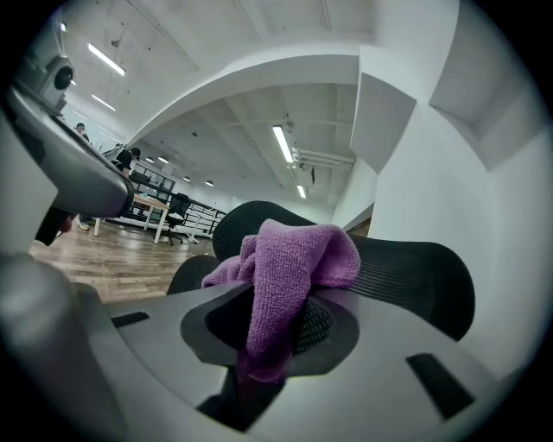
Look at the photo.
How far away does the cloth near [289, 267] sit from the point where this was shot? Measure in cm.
7.1 centimetres
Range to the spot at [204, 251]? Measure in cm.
291.2 centimetres
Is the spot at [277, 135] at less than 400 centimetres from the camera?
Yes
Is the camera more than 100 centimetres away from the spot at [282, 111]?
Yes
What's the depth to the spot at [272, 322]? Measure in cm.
6.4 centimetres
